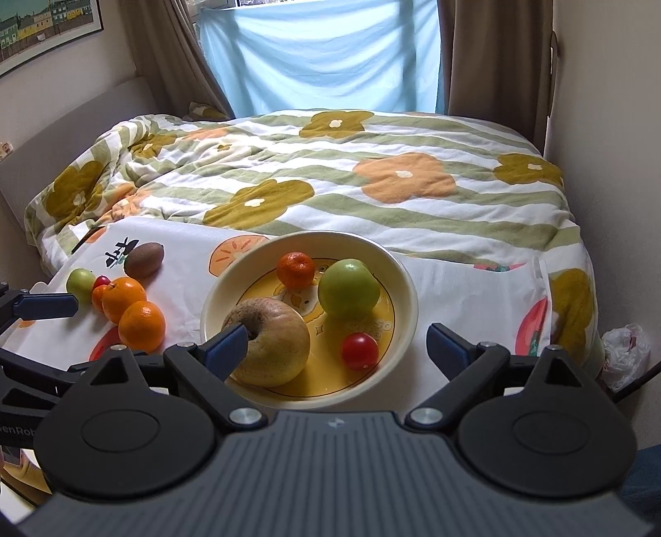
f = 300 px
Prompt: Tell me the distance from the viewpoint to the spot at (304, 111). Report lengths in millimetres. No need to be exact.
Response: 1253

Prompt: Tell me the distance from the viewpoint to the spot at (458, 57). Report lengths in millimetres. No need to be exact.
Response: 1021

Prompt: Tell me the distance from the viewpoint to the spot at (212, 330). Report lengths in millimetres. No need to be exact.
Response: 265

